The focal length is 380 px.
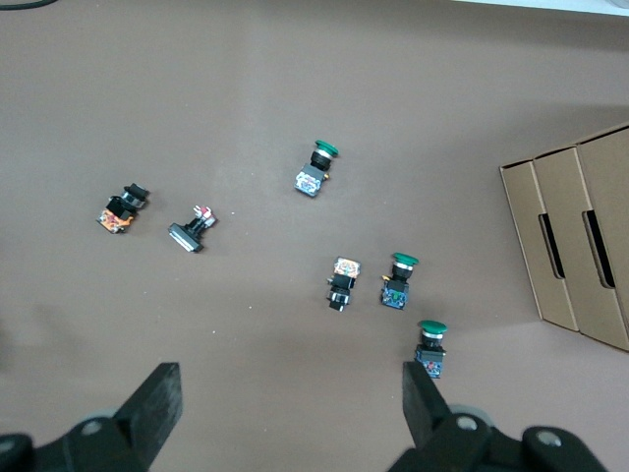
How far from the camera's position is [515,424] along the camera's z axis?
58.1cm

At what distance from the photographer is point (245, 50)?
57.8 centimetres

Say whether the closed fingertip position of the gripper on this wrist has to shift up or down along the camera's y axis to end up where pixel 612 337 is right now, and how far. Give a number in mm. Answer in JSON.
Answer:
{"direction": "down", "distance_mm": 55}

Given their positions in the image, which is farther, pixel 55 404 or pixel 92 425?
pixel 55 404

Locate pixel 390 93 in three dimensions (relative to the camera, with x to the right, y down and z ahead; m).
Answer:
(0.112, -0.219, 0.578)

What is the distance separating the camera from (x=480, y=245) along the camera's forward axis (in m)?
0.579

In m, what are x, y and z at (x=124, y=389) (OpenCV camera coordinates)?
(-0.298, 0.235, 0.583)

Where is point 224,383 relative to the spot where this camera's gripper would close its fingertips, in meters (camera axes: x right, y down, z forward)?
(-0.131, 0.165, 0.418)

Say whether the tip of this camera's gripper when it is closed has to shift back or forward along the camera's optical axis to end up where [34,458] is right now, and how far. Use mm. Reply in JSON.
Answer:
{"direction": "back", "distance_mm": 63}

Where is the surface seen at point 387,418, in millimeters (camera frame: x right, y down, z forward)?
(109, 278, 582)

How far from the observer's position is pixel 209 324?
58.1cm

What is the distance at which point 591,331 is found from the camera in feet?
1.531

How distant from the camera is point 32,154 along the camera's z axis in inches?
22.83

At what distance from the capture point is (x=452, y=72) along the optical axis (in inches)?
22.73

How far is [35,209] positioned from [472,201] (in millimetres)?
670

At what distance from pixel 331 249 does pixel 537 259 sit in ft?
0.977

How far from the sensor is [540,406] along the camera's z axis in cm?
58.0

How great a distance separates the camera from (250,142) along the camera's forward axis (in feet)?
1.898

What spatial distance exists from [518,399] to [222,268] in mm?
497

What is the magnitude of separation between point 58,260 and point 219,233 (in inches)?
9.97

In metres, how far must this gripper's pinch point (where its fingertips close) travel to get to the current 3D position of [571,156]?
0.419

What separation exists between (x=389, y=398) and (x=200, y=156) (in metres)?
0.469

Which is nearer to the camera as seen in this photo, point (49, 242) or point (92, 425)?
point (92, 425)

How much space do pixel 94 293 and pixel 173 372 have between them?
20.58 inches
